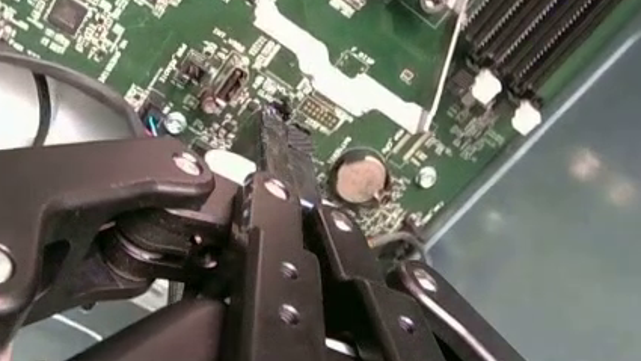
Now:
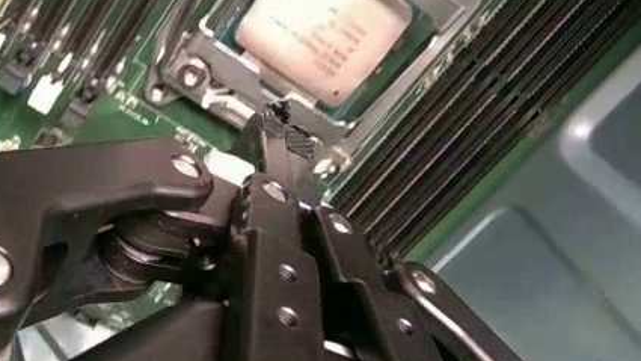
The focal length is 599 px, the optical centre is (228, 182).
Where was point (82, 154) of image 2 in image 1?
on the gripper
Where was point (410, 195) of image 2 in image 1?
[548, 19]
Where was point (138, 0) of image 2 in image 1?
out of view
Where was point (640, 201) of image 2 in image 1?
out of view
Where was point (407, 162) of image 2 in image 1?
out of view
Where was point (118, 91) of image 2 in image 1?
out of view
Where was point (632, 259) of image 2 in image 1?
out of view
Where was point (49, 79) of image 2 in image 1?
out of view
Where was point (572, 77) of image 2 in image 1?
out of view
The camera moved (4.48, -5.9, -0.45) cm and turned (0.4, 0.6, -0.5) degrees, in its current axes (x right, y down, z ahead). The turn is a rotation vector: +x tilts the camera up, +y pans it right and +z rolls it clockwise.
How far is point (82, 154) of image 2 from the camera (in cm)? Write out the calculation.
Match in image 1: it moves with the camera, so can't triangulate
Depth ≈ 10.0 cm
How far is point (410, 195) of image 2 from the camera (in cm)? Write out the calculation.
Match in image 1: (548, 19)
Lens distortion: small
Corrected for the turn = (548, 19) rotated by (-0.4, -0.6, 0.5) degrees = (541, 27)
Parallax in y = 27 - 195 = -168 px
Pixels from centre = 27 - 182 = -155 px
Depth = (focal length × move down - pixels from centre × move ahead) / parallax = (599 × (-5.9) - (-155) × (-0.45)) / (-168) = (-3534.1 - 69.75) / (-168) = -3603.85 / (-168) = 21.5 cm
